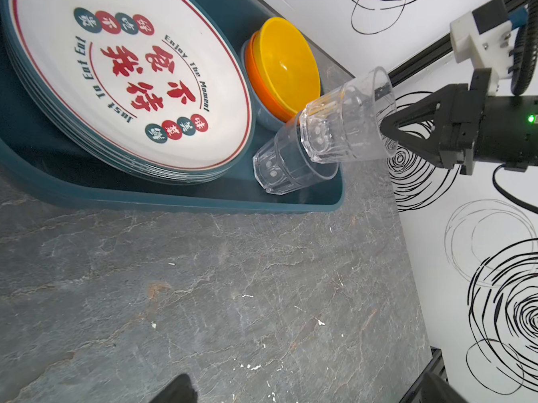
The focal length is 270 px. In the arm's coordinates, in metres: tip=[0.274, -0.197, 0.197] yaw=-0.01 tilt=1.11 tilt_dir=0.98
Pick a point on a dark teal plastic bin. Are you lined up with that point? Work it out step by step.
Dark teal plastic bin: pixel (25, 137)
Where the gripper would land, going straight down: (125, 366)
Error right in the image: about -0.098 m
Error up in the image: about 0.146 m
Image right, in the arm's axes = (cos(yaw), sin(yaw)) = (cos(-0.01), sin(-0.01)) = (1.000, -0.010)
Image up, in the arm's axes = (-sin(yaw), cos(yaw)) = (0.010, 1.000)
Move = error right * image right + error up * image up = -0.098 * (1.000, -0.010) + 0.146 * (0.010, 1.000) = (-0.097, 0.147) m
New position = tip + move = (0.274, -0.197) + (-0.097, 0.147) = (0.177, -0.050) m
Distance to move = sqrt((-0.097)^2 + 0.147^2) = 0.176 m
Lined up (within 0.02 m)? 0.176 >= 0.02, so no
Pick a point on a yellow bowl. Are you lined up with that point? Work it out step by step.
Yellow bowl: pixel (284, 57)
Where the gripper would land, going straight down: (125, 366)
Error right in the image: about 0.093 m
Error up in the image: about 0.364 m
Image right, in the arm's axes = (cos(yaw), sin(yaw)) = (cos(-0.01), sin(-0.01)) = (1.000, -0.010)
Image up, in the arm's axes = (-sin(yaw), cos(yaw)) = (0.010, 1.000)
Move = error right * image right + error up * image up = 0.093 * (1.000, -0.010) + 0.364 * (0.010, 1.000) = (0.097, 0.363) m
New position = tip + move = (0.274, -0.197) + (0.097, 0.363) = (0.371, 0.166) m
Distance to move = sqrt(0.097^2 + 0.363^2) = 0.376 m
Lined up (within 0.02 m)? 0.376 >= 0.02, so no
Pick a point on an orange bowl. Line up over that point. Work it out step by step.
Orange bowl: pixel (276, 109)
Where the gripper would land, going straight down: (125, 366)
Error right in the image: about 0.089 m
Error up in the image: about 0.275 m
Image right, in the arm's axes = (cos(yaw), sin(yaw)) = (cos(-0.01), sin(-0.01)) = (1.000, -0.010)
Image up, in the arm's axes = (-sin(yaw), cos(yaw)) = (0.010, 1.000)
Move = error right * image right + error up * image up = 0.089 * (1.000, -0.010) + 0.275 * (0.010, 1.000) = (0.092, 0.274) m
New position = tip + move = (0.274, -0.197) + (0.092, 0.274) = (0.366, 0.077) m
Distance to move = sqrt(0.092^2 + 0.274^2) = 0.289 m
Already lined up (within 0.02 m)? 0.289 >= 0.02, so no
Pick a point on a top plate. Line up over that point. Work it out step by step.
Top plate: pixel (131, 57)
Where the gripper would land, going straight down: (125, 366)
Error right in the image: about -0.058 m, ignoring height (the point only appears right of the landing spot because of the viewpoint)
Error up in the image: about 0.243 m
Image right, in the arm's axes = (cos(yaw), sin(yaw)) = (cos(-0.01), sin(-0.01)) = (1.000, -0.010)
Image up, in the arm's axes = (-sin(yaw), cos(yaw)) = (0.010, 1.000)
Move = error right * image right + error up * image up = -0.058 * (1.000, -0.010) + 0.243 * (0.010, 1.000) = (-0.056, 0.244) m
New position = tip + move = (0.274, -0.197) + (-0.056, 0.244) = (0.218, 0.047) m
Distance to move = sqrt((-0.056)^2 + 0.244^2) = 0.250 m
Already lined up (within 0.02 m)? 0.250 >= 0.02, so no
